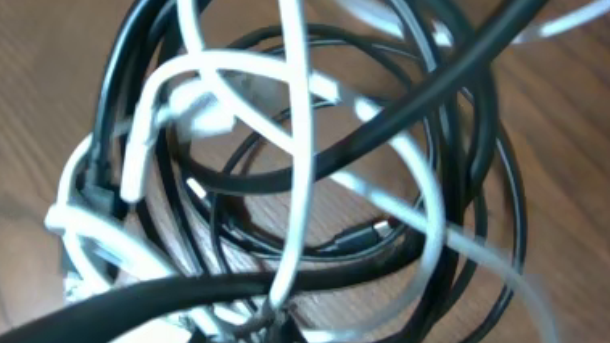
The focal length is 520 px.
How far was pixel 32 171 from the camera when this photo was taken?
30.0 cm

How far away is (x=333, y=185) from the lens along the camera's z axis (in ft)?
0.885

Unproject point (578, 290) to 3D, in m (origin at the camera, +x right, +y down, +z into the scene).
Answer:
(0.121, 0.053, 0.250)

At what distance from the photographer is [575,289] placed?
0.250m

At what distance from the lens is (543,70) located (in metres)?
0.259

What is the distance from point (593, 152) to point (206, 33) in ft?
0.656

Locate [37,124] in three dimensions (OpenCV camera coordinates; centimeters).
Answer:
(-16.4, -2.9, 30.2)

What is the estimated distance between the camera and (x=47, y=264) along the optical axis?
29.4 centimetres

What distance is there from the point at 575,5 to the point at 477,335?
0.160 metres

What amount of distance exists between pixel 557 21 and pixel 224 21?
0.540ft

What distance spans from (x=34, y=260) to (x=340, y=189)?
187mm

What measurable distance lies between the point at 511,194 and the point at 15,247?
0.277 metres

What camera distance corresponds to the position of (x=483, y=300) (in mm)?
256

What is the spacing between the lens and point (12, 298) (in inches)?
11.67

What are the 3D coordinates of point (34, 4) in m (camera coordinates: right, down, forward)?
(-0.170, -0.105, 0.309)

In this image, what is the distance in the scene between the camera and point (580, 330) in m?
0.248

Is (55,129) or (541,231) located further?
(55,129)

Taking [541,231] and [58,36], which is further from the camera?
[58,36]

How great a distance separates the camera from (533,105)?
25.9cm

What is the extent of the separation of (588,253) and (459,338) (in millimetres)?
69

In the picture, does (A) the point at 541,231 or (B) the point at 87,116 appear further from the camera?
(B) the point at 87,116
